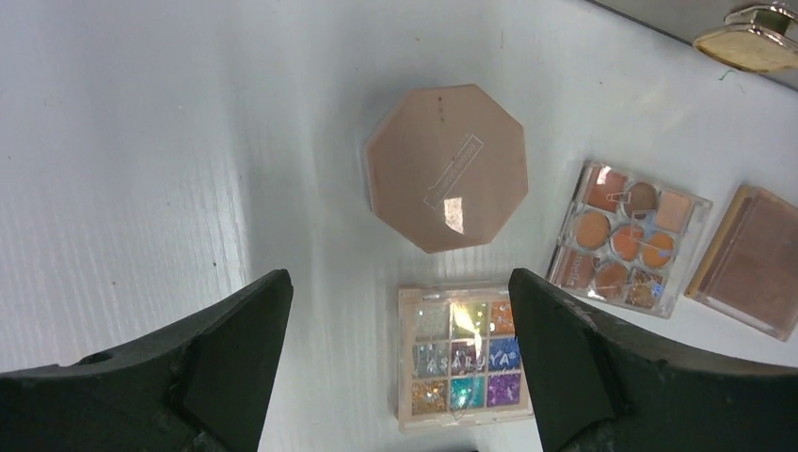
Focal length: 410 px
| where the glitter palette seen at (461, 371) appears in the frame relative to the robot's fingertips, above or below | below |
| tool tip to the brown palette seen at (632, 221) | 5.1 inches |
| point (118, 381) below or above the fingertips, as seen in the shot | below |
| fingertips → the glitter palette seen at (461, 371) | 3.0 inches |
